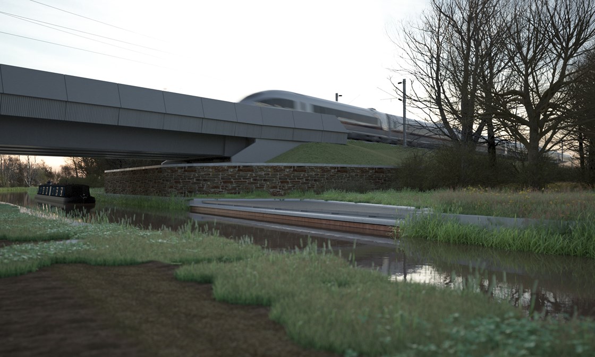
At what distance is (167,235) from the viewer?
360 inches

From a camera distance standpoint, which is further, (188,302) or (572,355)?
(188,302)

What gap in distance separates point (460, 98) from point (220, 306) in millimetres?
19665

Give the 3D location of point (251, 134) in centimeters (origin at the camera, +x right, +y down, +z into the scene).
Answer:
(-313, -303, 3103)

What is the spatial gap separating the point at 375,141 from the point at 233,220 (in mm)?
28101

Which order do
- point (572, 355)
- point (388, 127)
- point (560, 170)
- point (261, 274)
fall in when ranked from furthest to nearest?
1. point (388, 127)
2. point (560, 170)
3. point (261, 274)
4. point (572, 355)

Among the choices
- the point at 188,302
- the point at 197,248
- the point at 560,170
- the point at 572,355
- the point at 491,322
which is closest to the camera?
the point at 572,355

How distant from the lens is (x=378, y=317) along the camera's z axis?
11.9ft

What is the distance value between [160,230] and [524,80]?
1645cm

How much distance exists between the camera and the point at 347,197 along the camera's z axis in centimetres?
1970

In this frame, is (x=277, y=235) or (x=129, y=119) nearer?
(x=277, y=235)

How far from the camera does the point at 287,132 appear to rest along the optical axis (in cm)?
3309

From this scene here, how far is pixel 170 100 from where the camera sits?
1053 inches

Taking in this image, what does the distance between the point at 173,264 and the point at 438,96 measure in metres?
20.2

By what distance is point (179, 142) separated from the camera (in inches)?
1131

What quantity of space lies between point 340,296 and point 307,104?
1290 inches

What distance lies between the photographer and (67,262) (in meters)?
6.52

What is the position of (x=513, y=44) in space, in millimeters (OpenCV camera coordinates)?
(9464, -5879, 19938)

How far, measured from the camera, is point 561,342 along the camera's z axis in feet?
10.0

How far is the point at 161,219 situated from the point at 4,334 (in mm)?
12870

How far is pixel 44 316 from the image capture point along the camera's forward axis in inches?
157

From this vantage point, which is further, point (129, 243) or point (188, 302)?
point (129, 243)

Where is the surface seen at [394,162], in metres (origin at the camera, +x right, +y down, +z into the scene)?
(7.02, -1.17, 32.94)
